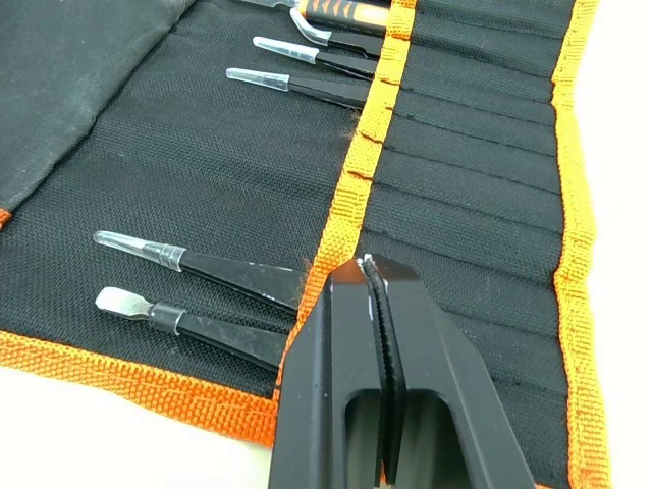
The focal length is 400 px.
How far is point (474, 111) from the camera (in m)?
0.15
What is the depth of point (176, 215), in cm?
12.2
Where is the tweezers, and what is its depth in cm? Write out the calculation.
Location: (361, 68)
Endpoints: (254, 44), (374, 71)
Size in pixels = √((374 - 254)² + (71 - 44)²) = 123 px
Real size ≈ 5.2 cm
Distance = focal length · real size / size in pixels = 400 · 5.2 / 123 = 16.9 cm
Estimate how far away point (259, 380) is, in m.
0.10
